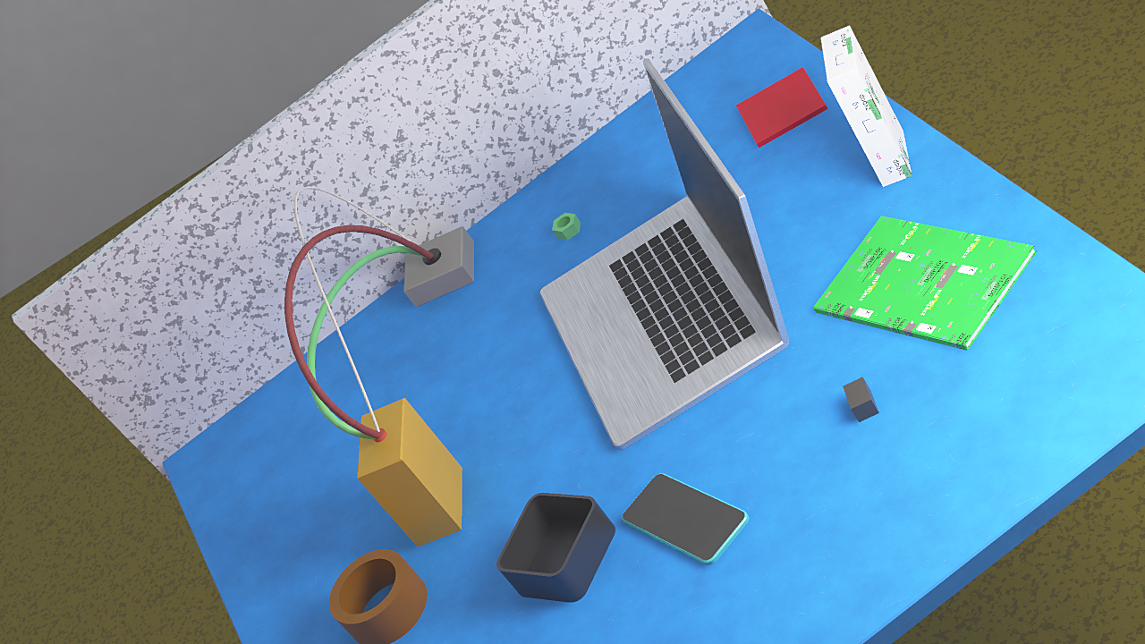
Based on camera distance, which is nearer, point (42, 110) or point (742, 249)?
point (742, 249)

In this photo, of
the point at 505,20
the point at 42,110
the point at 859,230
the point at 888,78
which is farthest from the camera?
the point at 42,110

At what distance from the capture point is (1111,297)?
2025 millimetres

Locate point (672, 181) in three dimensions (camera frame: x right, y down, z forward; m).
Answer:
(0.130, -0.184, 2.533)

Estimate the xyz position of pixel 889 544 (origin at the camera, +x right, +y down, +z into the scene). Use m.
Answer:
(0.318, 0.223, 1.944)

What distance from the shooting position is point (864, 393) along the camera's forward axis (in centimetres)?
207.0

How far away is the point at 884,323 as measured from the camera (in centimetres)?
214.8

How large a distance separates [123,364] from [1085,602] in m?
1.352

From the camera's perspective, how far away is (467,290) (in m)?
2.588

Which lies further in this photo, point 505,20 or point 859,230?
point 505,20

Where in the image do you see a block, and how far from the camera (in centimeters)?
[860,399], 206.6 centimeters

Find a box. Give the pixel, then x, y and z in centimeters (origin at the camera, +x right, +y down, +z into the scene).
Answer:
(865,105), at (33.8, -24.9, 223.9)

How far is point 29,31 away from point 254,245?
7.085 feet

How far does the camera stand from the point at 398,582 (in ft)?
7.169

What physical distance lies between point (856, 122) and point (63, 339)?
1.056m

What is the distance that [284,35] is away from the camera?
15.253 feet

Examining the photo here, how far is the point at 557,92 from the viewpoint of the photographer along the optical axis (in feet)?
8.669

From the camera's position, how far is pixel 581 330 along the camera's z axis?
7.851 ft

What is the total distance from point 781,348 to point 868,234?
0.178 metres
